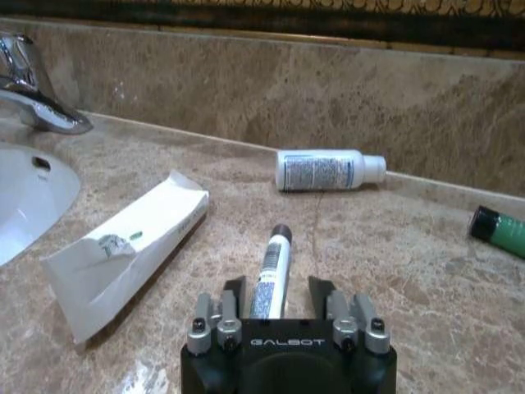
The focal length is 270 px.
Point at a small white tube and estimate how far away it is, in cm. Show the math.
Pixel: (276, 250)
Edge pixels: (260, 270), (288, 274)
Apparent size = √((288 − 260)² + (274 − 270)²) = 28 px
Real size ≈ 2.3 cm
Depth = focal length × real size / apparent size = 270 × 2.3 / 28 = 22.2 cm
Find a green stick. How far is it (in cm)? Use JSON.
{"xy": [496, 226], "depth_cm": 26.8}
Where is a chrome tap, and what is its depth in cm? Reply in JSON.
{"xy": [33, 107], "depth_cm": 44.2}
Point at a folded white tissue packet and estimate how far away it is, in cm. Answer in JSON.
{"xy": [123, 255], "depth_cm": 20.0}
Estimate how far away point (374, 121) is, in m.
0.368
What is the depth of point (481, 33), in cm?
29.7
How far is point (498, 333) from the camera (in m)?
0.205
